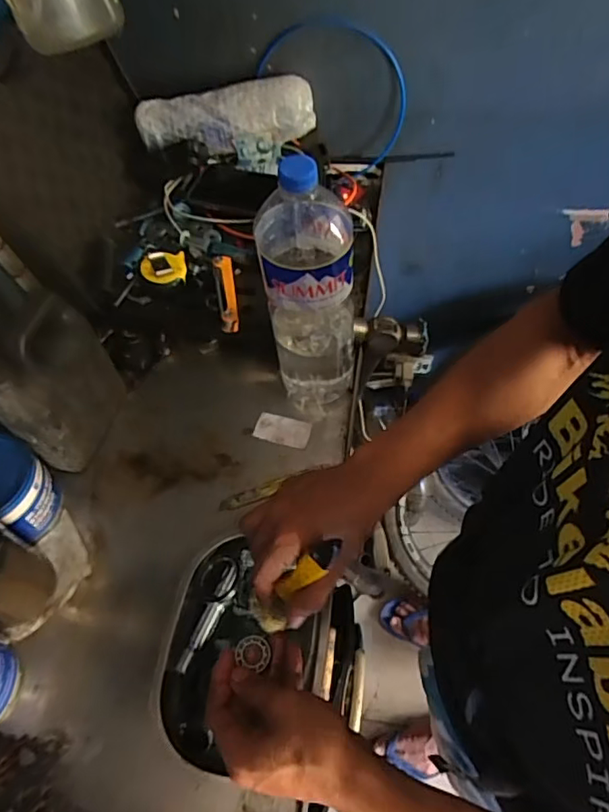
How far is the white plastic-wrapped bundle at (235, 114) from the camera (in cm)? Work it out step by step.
Edge pixels: (138, 132), (313, 102)
Physical size ≈ 25.7 cm
Size in the image = √((313 − 138)² + (132 − 102)²) = 178 px
Focal length ≈ 530 px
Distance = focal length × physical size / size in the image = 530 × 25.7 / 178 = 76.5 cm
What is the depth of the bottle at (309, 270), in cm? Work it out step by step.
Edge pixels: (304, 153), (303, 414)
Physical size ≈ 27.2 cm
Size in the image = √((304 − 303)² + (414 − 153)²) = 261 px
Distance = focal length × physical size / size in the image = 530 × 27.2 / 261 = 55.2 cm
